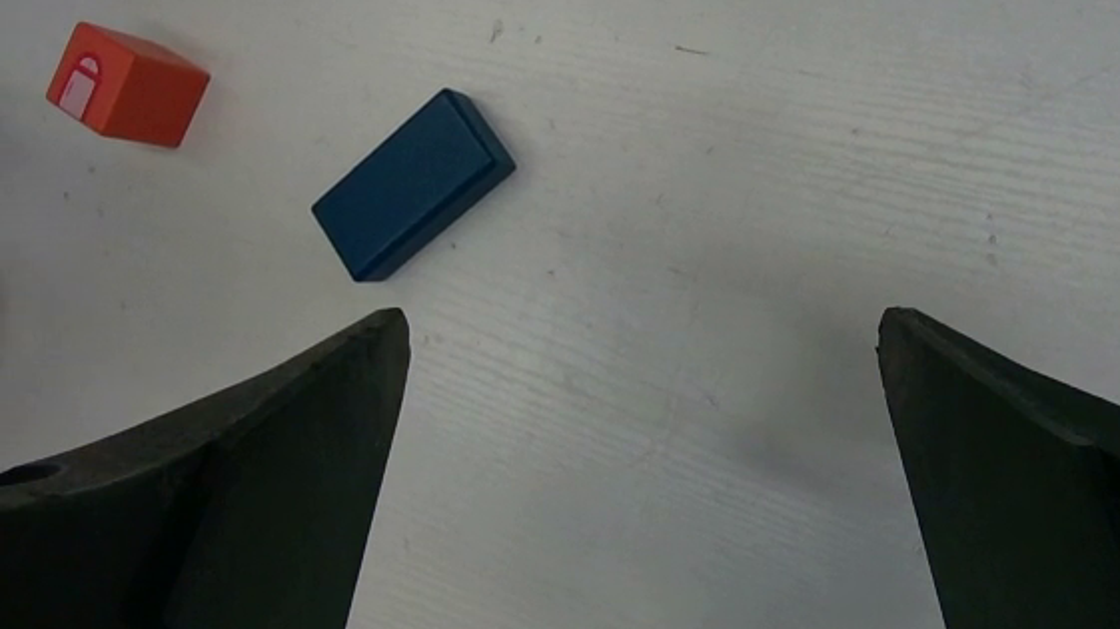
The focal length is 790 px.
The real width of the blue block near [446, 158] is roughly 3.1 centimetres.
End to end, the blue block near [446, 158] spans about 6.0 centimetres.
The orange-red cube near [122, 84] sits 24.7 centimetres from the camera.
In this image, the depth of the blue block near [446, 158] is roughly 22.7 centimetres.
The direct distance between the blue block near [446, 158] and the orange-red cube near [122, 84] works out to 11.4 centimetres.
